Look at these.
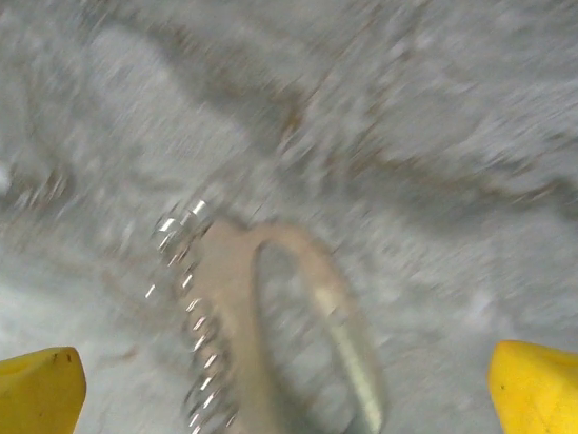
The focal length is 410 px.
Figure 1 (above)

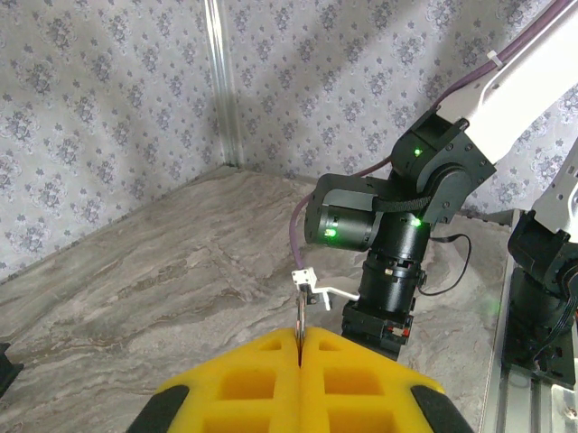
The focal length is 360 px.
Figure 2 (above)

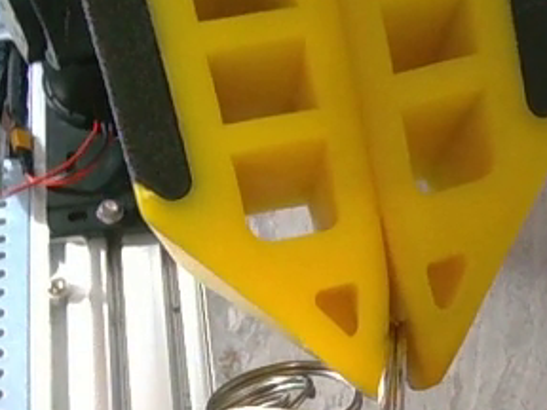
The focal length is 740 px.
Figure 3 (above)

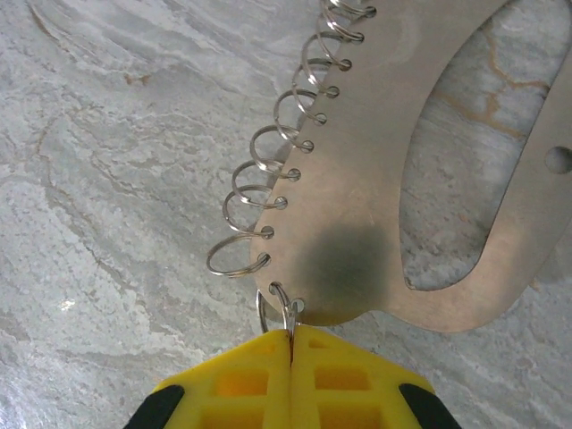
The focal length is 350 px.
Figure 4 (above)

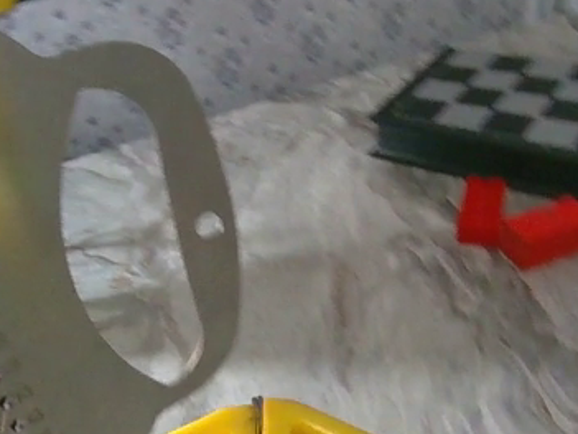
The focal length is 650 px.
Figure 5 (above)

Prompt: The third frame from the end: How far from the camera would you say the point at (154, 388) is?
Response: Approximately 396 mm.

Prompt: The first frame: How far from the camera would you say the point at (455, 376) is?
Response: Approximately 200 mm.

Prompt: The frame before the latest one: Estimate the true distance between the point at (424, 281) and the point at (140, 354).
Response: Approximately 107 mm.

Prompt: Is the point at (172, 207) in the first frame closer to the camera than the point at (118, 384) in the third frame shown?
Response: Yes.

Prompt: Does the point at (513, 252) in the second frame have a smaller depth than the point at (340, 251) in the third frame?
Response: No.

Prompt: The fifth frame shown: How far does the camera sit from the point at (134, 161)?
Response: Approximately 682 mm.

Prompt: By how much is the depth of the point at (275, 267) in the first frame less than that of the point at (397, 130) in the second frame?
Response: 551 mm.

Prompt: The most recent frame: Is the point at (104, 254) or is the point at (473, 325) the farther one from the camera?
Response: The point at (104, 254).

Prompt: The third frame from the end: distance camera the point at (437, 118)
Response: Approximately 84 mm.

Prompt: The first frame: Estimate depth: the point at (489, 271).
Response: Approximately 211 mm.

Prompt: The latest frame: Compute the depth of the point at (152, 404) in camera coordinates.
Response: Approximately 224 mm.

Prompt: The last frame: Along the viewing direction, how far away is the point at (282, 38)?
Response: Approximately 788 mm.

